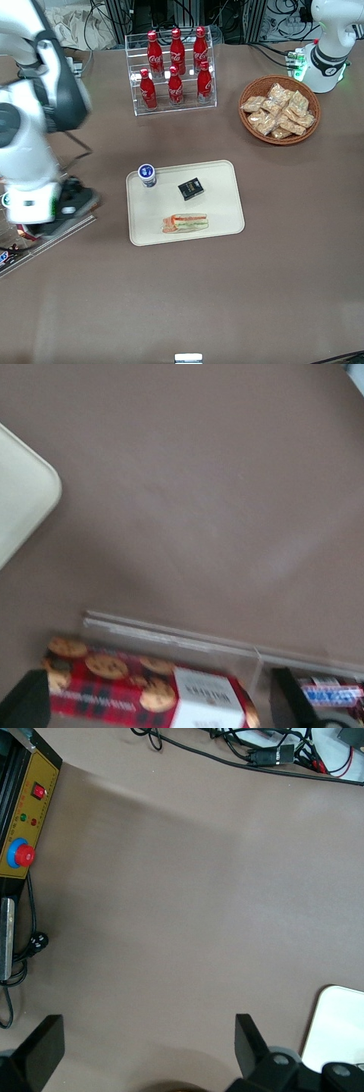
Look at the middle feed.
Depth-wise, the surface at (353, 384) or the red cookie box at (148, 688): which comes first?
The red cookie box at (148, 688) sits closer.
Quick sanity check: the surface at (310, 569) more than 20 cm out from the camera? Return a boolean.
True
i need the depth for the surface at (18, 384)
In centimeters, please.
43.1 cm or so.
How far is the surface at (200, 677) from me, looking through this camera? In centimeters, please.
I'd say 45.7 cm.
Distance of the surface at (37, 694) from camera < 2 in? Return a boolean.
False
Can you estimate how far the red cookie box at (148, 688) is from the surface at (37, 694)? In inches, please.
That's roughly 11.3 in.
